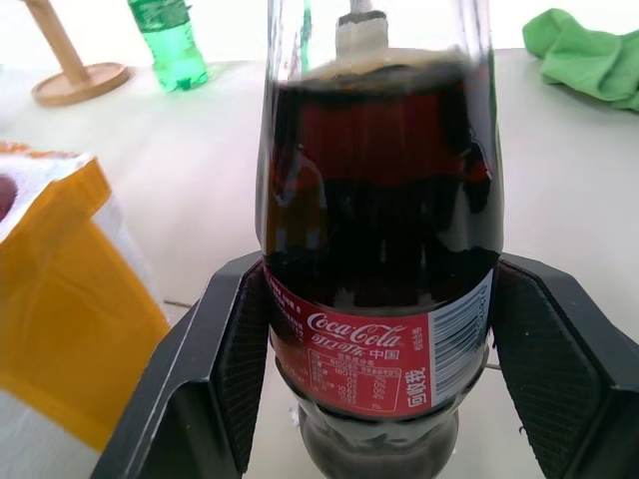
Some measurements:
(1) What's the distance to pixel (543, 341) from the camera position? Roughly is fine.
Solution: Depth: 7 cm.
(2) Which lies at the greater depth: pixel (434, 381) or pixel (129, 268)?
Solution: Pixel (129, 268) is the farther one.
(3) I'd like the distance from the camera to pixel (325, 284). Roughly is fine.
Solution: The depth is 7 cm.
(4) Need to know if pixel (289, 271) is further from the camera than pixel (131, 287). Write 1 for yes and 0 for no.
Solution: 0
